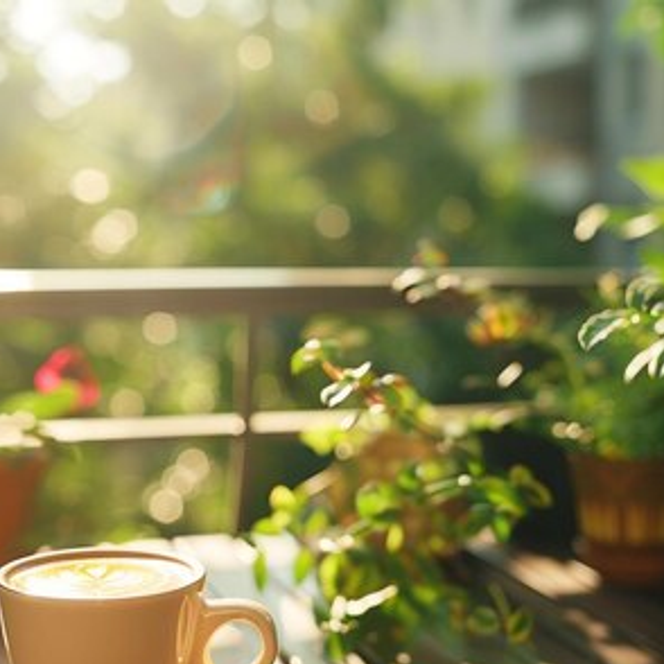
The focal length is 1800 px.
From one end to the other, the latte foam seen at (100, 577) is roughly 3.3 inches.
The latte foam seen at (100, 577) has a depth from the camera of 32.7 inches.
